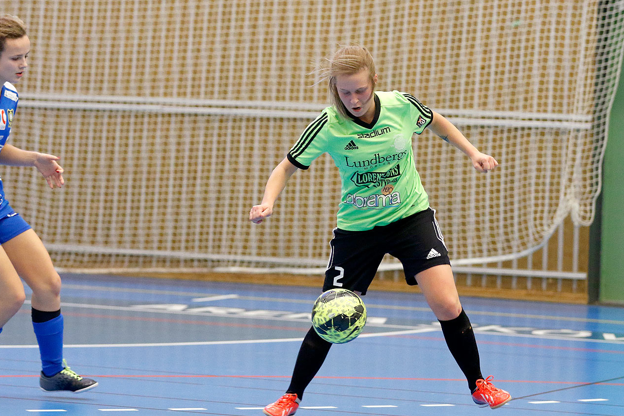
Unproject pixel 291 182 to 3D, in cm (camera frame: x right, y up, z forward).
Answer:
(-24, 29, 2291)

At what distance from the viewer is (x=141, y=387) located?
10354 mm

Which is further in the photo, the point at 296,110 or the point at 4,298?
the point at 296,110

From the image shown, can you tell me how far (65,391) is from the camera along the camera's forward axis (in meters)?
9.99

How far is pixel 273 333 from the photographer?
15.2 meters

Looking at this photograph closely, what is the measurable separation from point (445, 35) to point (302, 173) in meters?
2.42

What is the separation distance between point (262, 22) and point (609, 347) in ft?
30.1

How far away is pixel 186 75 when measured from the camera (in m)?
23.4

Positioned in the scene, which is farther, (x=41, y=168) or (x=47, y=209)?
(x=47, y=209)

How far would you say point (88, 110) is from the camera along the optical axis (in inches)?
942

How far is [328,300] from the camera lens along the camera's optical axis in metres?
8.51

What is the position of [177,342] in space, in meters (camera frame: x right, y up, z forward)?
(-0.96, -0.96, 14.13)

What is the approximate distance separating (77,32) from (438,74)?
485 cm

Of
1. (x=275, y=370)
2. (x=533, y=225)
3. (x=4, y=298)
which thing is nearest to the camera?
(x=4, y=298)

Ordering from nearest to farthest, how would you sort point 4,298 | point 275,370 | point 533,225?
point 4,298 → point 275,370 → point 533,225

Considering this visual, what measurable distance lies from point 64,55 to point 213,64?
2.06m

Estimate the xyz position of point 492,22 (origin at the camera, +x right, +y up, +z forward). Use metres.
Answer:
(1.96, 2.02, 21.42)

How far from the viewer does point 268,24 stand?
22.9m

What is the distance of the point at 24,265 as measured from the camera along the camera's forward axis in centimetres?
953

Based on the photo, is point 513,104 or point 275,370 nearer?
point 275,370

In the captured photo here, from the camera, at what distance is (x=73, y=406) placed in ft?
30.2

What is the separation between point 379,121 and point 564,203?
1203 cm

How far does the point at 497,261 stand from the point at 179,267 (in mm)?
4255
